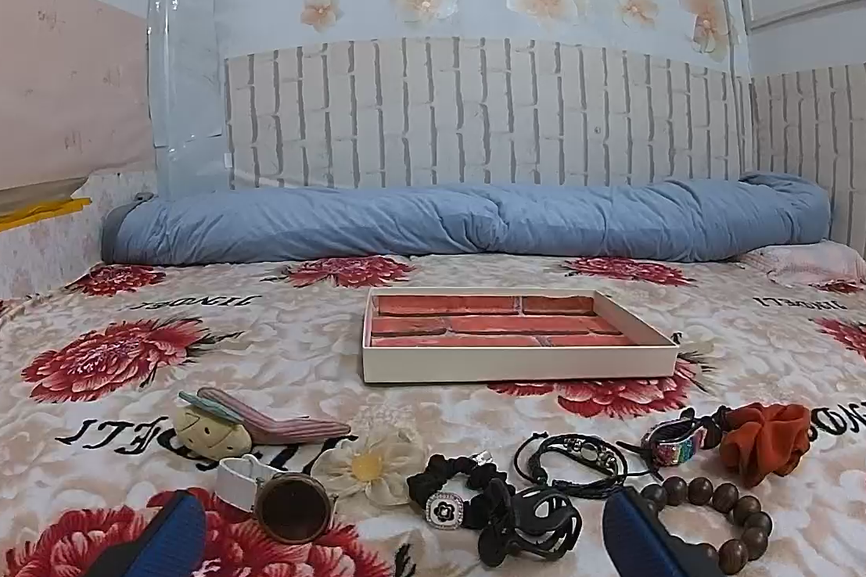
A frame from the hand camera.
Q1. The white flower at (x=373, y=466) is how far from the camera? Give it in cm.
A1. 30.6 cm, roughly.

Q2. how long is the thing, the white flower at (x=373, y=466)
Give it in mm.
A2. Roughly 63 mm at its longest.

